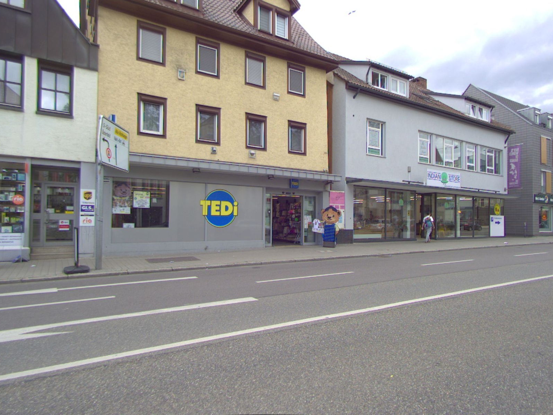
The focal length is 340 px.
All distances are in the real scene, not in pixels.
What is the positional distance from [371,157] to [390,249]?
19.9 ft

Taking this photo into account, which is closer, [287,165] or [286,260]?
[286,260]

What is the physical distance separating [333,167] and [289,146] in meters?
3.38

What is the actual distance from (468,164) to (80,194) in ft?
82.6

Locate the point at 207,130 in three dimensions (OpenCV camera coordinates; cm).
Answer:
(-288, -304, 1406)

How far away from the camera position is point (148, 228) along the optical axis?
495 inches

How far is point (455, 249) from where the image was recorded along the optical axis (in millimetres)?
15915

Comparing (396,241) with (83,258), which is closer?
(83,258)

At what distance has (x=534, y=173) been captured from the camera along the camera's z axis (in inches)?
1165

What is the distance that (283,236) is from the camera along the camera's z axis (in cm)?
1880

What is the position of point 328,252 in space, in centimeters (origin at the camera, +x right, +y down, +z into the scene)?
(198, 167, 1309)

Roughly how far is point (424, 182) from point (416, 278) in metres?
13.6

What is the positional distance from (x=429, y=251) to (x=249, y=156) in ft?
28.3

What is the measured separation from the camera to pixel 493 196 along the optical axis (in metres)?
27.3

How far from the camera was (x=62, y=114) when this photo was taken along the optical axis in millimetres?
11078

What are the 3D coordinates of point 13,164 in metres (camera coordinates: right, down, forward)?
(-9.55, -1.51, 12.15)

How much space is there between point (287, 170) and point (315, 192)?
290 cm

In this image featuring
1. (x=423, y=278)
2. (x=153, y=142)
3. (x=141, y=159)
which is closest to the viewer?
(x=423, y=278)

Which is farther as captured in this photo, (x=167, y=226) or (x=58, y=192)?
(x=58, y=192)

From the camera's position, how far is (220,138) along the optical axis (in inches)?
559

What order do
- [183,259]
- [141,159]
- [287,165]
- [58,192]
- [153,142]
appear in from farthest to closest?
1. [58,192]
2. [287,165]
3. [153,142]
4. [141,159]
5. [183,259]

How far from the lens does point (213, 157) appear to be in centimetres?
1400

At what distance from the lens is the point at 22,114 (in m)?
10.5
